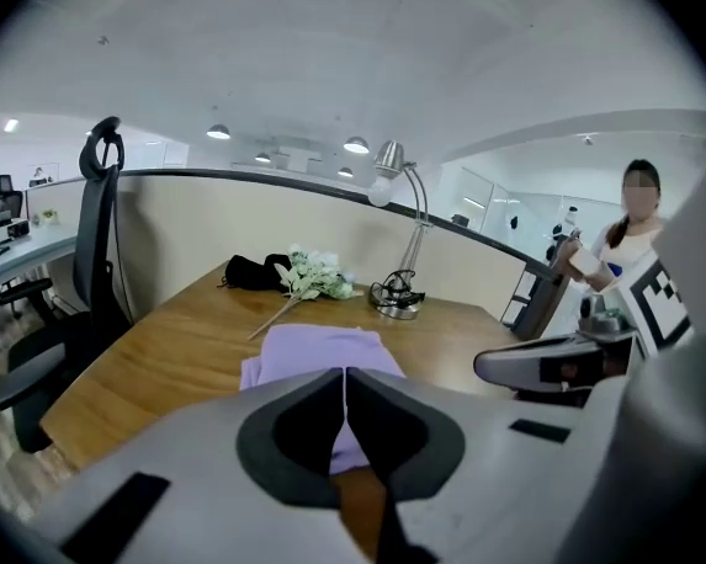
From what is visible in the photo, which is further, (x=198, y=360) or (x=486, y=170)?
(x=486, y=170)

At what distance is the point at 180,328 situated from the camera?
23.6 cm

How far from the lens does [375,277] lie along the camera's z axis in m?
0.620

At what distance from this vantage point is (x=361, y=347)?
10.87 inches

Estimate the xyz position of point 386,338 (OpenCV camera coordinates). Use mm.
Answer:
(70, 118, 381)

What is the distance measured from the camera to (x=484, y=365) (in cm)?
14.4

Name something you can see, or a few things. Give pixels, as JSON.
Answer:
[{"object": "person", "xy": [626, 232]}]

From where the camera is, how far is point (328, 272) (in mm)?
434

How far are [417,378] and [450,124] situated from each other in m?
3.247

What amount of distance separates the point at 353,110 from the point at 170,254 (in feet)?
13.383

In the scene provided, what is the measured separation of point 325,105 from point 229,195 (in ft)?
12.846

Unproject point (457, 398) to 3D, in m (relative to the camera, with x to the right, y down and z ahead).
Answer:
(0.043, 0.047, 0.064)

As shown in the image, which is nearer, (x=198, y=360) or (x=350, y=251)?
(x=198, y=360)

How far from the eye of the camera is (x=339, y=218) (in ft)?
1.760

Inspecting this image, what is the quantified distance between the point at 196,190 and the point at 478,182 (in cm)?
415.0

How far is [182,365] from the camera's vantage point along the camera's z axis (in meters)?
0.185

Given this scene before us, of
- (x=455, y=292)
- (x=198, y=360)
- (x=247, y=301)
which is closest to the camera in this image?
(x=198, y=360)

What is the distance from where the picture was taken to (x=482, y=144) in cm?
162.2
